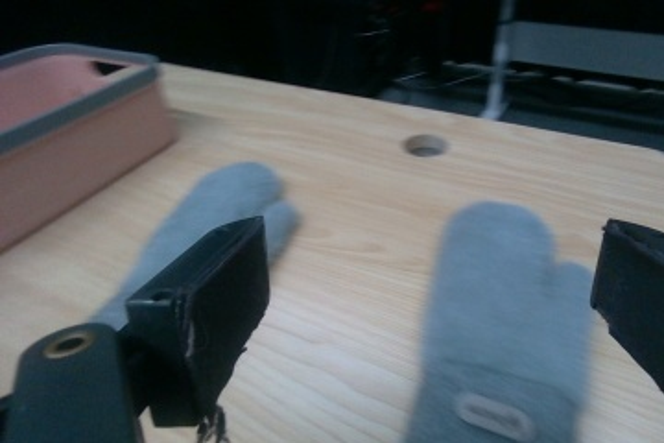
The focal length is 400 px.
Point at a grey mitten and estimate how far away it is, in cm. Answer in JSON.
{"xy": [509, 314], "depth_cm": 24.3}
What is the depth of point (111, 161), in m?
0.398
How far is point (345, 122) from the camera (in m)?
0.491
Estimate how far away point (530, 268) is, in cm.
27.0
